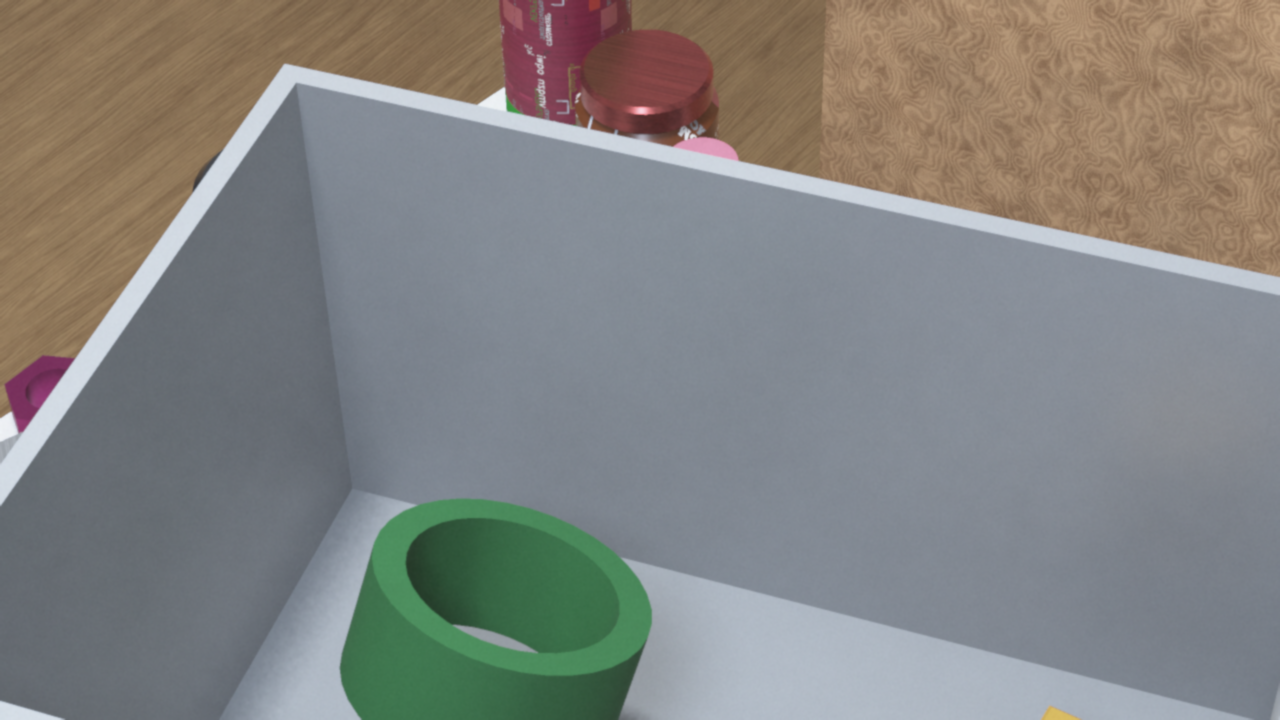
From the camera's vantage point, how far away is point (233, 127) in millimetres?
2505

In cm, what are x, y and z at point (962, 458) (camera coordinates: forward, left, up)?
(97.0, -11.8, -3.6)

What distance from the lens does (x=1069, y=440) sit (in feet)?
3.10

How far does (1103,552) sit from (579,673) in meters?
0.22

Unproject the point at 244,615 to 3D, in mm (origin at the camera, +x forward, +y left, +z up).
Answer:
(1023, 153, -99)

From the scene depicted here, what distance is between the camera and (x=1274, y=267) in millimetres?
1412

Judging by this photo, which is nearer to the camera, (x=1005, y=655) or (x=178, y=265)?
(x=178, y=265)

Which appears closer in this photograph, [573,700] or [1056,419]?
[573,700]

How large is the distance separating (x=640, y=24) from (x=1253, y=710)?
167.9 centimetres

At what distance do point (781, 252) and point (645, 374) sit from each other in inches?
3.67

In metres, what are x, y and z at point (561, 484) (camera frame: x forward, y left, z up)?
(1.058, 0.031, -0.050)

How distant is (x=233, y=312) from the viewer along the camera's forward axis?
0.95 meters

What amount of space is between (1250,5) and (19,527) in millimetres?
738

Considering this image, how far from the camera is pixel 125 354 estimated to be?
2.853ft

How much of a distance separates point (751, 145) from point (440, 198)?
152.1cm

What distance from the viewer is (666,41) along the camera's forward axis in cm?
116.0

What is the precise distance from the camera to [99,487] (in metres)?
0.87

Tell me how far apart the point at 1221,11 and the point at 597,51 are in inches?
14.19

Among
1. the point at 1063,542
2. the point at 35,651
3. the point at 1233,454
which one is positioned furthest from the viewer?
the point at 1063,542

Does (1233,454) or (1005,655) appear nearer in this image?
(1233,454)

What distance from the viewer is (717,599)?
3.480 feet

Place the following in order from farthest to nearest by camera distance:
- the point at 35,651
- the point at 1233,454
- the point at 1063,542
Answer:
1. the point at 1063,542
2. the point at 1233,454
3. the point at 35,651

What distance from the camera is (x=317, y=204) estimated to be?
994 mm
